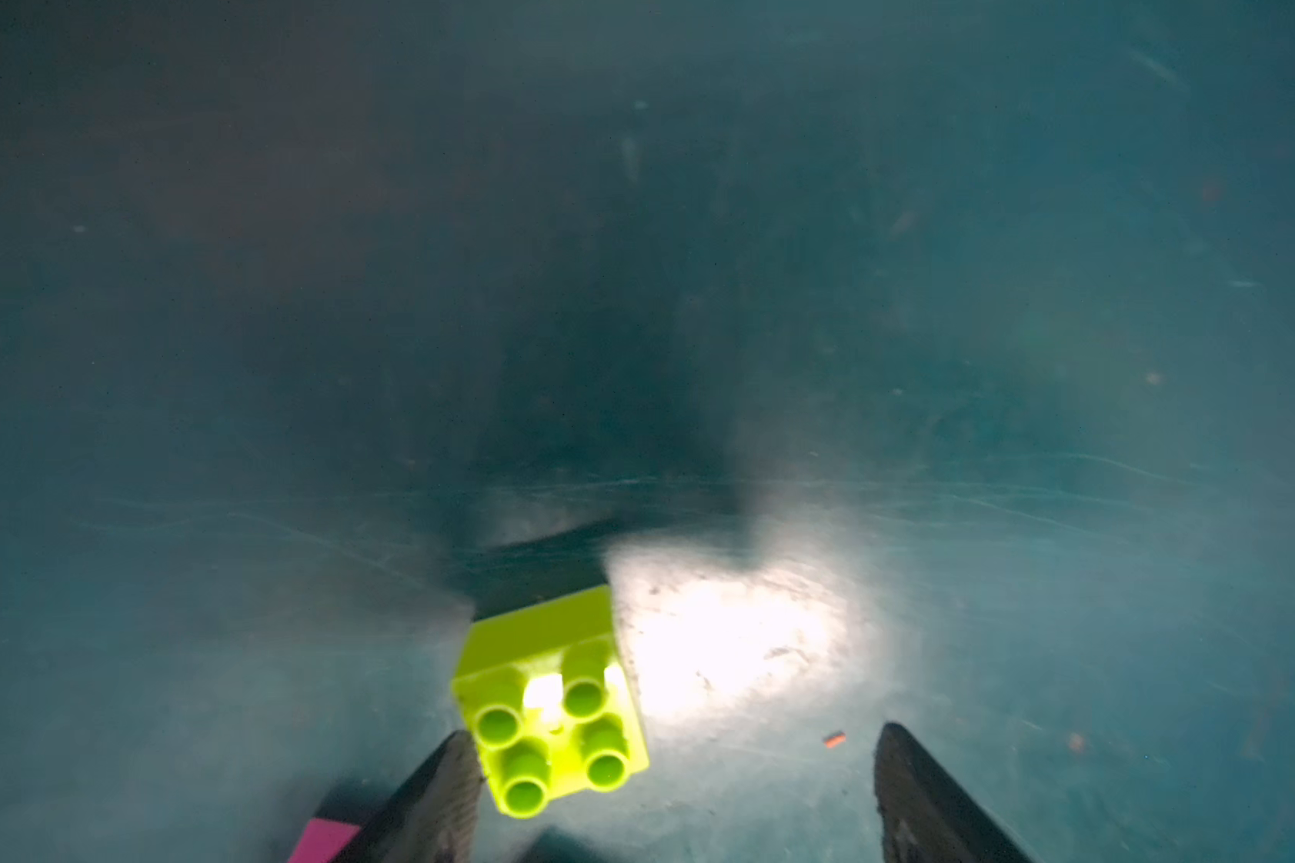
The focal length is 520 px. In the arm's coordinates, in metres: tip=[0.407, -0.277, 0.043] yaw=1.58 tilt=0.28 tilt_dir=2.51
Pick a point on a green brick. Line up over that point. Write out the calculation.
Green brick: pixel (549, 700)
Going straight down, the gripper lands at: (661, 623)
Offset right in the picture ≈ -0.025 m
Offset up in the picture ≈ -0.003 m
Picture right, in the arm's axes = (cos(yaw), sin(yaw)) = (cos(1.58), sin(1.58)) = (-0.009, 1.000)
Picture up, in the arm's axes = (-sin(yaw), cos(yaw)) = (-1.000, -0.009)
Move = offset right * picture right + offset up * picture up = -0.025 * (-0.009, 1.000) + (-0.003) * (-1.000, -0.009) = (0.003, -0.025) m
Target = tip + move = (0.407, -0.277) + (0.003, -0.025) = (0.410, -0.302) m
Length of the move = sqrt(0.003^2 + (-0.025)^2) = 0.025 m
Lined up already (within 0.02 m)? 0.025 >= 0.02, so no
